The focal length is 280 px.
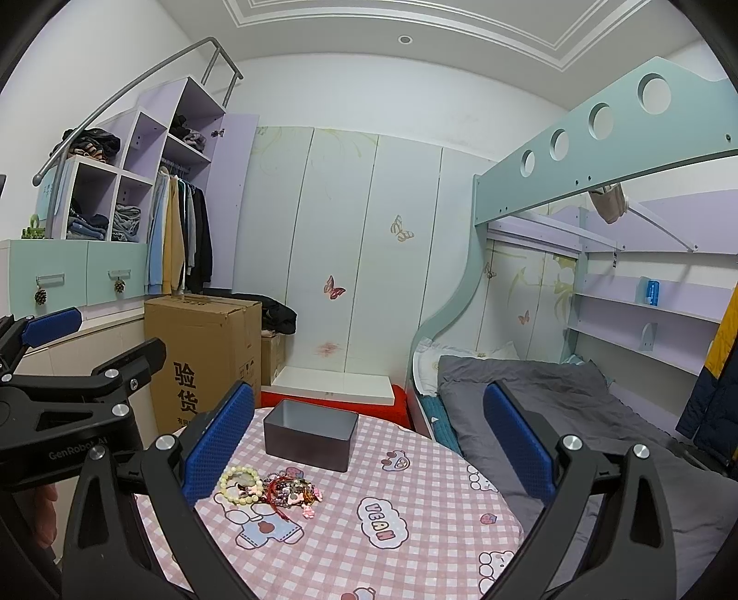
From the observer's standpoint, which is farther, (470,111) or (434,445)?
(470,111)

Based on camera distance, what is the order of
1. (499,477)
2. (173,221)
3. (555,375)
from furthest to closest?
(555,375), (173,221), (499,477)

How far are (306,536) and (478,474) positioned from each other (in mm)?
303

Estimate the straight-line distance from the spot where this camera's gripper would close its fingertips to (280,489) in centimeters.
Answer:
31.9

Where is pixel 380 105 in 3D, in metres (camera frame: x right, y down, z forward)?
(0.076, -1.224, 1.497)

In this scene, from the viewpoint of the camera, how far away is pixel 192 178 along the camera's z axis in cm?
139.9

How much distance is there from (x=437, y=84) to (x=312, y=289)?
1608 millimetres

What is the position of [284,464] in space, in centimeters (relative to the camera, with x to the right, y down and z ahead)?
(-13.4, 26.2, 39.0)

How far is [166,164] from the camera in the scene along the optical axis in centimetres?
115.3

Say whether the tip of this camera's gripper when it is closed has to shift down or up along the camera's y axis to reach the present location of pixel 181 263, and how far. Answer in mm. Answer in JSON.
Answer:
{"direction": "up", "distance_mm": 215}

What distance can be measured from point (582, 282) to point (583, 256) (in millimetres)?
178

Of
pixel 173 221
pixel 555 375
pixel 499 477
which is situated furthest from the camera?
pixel 555 375

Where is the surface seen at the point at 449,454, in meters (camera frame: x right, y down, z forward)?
(0.151, 0.287, 0.463)

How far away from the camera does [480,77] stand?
148.0 cm

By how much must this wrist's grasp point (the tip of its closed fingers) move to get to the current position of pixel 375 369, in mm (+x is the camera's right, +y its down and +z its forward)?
(43, 369, 1538)

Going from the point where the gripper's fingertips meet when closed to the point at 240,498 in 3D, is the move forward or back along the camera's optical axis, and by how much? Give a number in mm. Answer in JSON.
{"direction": "forward", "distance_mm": 157}

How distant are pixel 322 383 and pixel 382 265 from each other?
0.723 metres

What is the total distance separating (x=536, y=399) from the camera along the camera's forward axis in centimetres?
109.3

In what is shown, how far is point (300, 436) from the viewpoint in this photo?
393mm

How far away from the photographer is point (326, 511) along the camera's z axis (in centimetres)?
30.3

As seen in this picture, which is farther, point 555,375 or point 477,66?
point 477,66

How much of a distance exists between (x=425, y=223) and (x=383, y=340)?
718 mm

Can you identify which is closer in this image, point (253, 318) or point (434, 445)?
point (434, 445)

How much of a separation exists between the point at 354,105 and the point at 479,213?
102.0cm

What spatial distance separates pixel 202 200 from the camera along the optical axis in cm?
131.1

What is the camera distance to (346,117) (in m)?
1.499

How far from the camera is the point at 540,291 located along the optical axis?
161.8 cm
